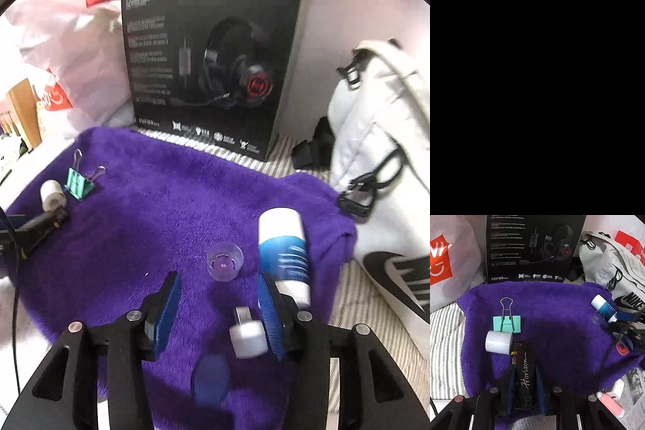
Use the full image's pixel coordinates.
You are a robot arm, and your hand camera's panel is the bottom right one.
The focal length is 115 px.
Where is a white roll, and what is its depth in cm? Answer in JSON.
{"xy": [498, 342], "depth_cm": 13.9}
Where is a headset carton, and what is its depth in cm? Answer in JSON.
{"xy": [532, 244], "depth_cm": 18.1}
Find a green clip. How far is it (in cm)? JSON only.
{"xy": [507, 324], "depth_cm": 17.1}
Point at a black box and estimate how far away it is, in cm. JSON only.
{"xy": [525, 373], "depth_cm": 11.2}
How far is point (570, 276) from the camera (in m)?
0.31
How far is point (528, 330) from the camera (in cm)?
18.4
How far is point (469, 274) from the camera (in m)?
0.18
